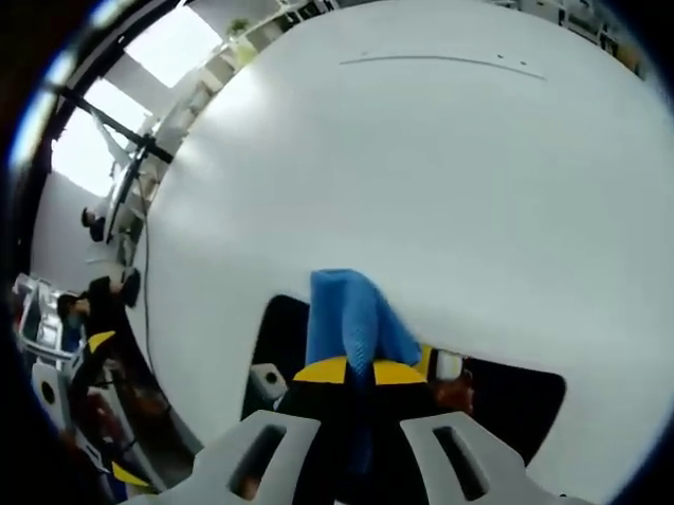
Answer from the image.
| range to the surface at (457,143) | 5.9 in |
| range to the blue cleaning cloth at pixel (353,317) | 4.4 in |
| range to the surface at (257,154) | 9.8 in |
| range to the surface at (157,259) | 12.3 in |
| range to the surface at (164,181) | 16.7 in |
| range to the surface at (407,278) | 5.5 in |
